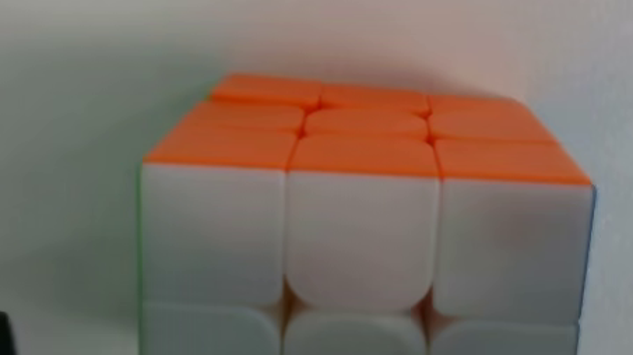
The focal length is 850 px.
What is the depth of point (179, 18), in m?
0.15
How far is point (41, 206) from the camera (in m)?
0.16
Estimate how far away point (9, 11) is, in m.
0.15
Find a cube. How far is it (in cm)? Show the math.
Location: (519, 200)
Opposite edges: (438, 229), (588, 235)
Size in pixels = sqrt((588 - 438)^2 + (235 - 229)^2) = 150 px
Real size: about 1.8 cm
Distance from the camera = focal length * real size / size in pixels = 850 * 1.8 / 150 = 10.2 cm
